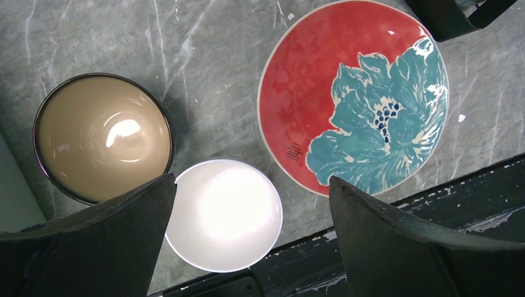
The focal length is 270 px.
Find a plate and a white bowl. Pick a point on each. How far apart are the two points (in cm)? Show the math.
Plate: pixel (352, 96), depth ≈ 30.5 cm
White bowl: pixel (225, 224), depth ≈ 30.8 cm
Difference in the image plane ≈ 20.8 cm
Depth difference = 30.8 - 30.5 = 0.3 cm
Total distance = √(difference in the image plane² + depth difference²) = √(20.8² + 0.3²) = 20.8 cm
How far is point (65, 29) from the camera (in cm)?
28.5
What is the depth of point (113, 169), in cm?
28.8
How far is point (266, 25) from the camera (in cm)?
29.8
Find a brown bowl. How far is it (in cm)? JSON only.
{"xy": [103, 143], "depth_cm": 28.7}
